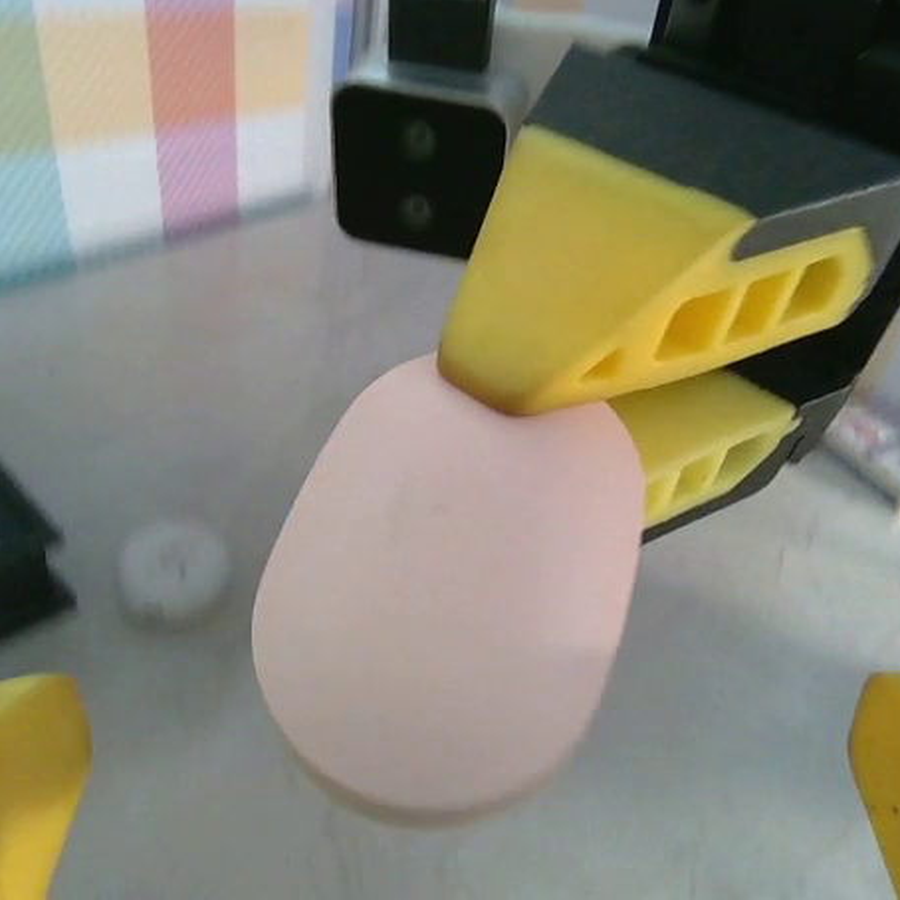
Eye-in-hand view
The real width of the pink charging case is roughly 4 centimetres.
The camera sees the pink charging case at a depth of 8 centimetres.
